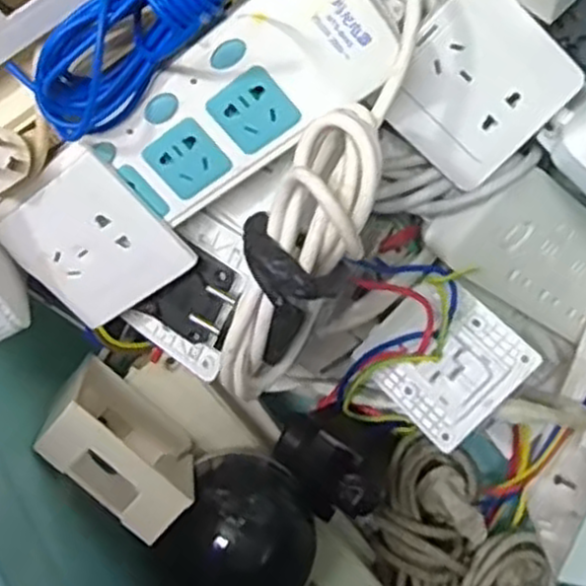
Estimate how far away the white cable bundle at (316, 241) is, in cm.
36.1
